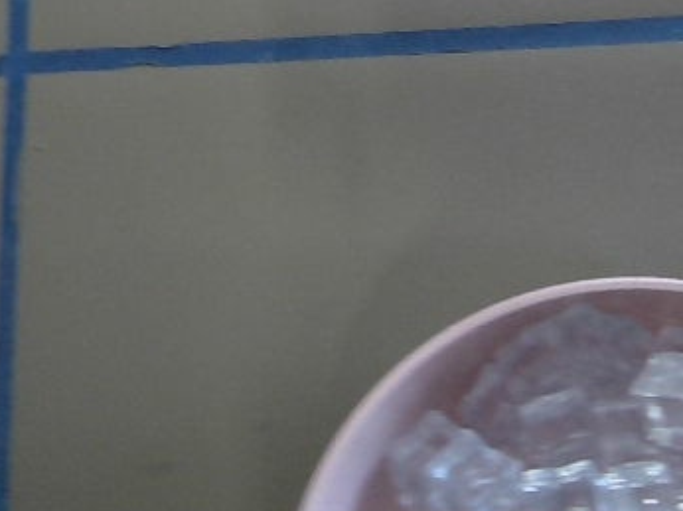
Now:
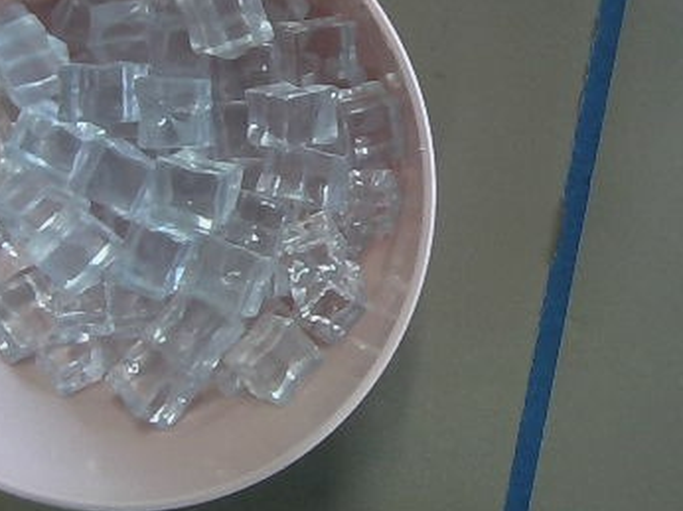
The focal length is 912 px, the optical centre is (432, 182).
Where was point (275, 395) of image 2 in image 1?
out of view
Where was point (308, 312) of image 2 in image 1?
out of view
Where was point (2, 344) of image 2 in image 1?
out of view
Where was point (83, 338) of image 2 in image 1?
out of view
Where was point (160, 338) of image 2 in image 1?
out of view
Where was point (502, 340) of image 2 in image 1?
out of view
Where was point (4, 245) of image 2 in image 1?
out of view
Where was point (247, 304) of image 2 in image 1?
out of view
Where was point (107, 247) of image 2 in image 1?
out of view
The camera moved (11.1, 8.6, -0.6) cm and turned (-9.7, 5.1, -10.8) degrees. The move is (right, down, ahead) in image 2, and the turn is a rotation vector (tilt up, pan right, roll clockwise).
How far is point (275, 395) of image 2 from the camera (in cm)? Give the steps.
Match in image 1: out of view, so can't triangulate
Depth ~ 32.6 cm
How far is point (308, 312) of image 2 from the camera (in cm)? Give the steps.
Match in image 1: out of view, so can't triangulate
Depth ~ 32.4 cm
